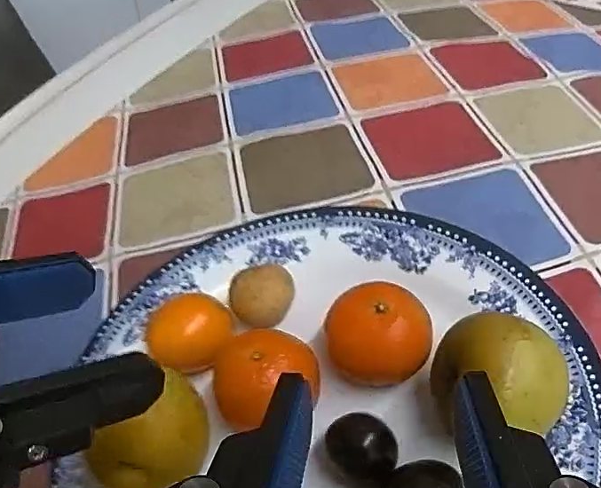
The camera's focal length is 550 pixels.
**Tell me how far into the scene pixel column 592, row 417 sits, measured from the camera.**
17.0 cm from the camera.

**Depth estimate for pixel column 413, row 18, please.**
42.9 cm.

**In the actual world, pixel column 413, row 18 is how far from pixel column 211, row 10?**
Roughly 20.0 cm.

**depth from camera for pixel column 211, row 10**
The depth is 49.9 cm.

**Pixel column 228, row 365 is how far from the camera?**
It's about 19.1 cm away.

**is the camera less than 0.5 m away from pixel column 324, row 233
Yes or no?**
Yes

